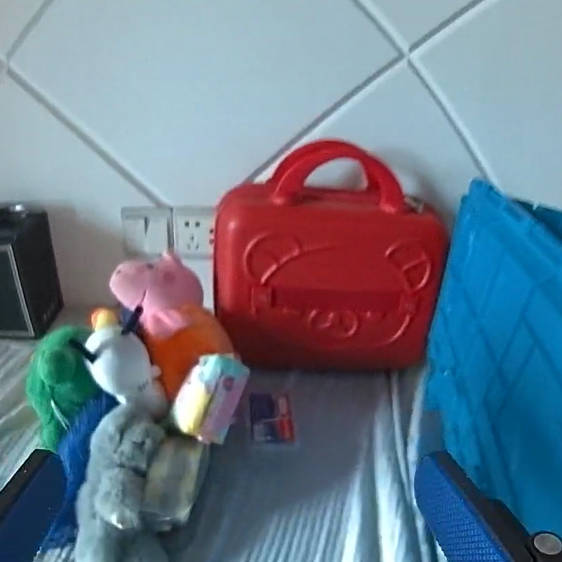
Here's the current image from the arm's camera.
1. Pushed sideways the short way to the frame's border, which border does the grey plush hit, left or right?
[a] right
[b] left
[b] left
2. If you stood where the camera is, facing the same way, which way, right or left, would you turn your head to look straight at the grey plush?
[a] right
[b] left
[b] left
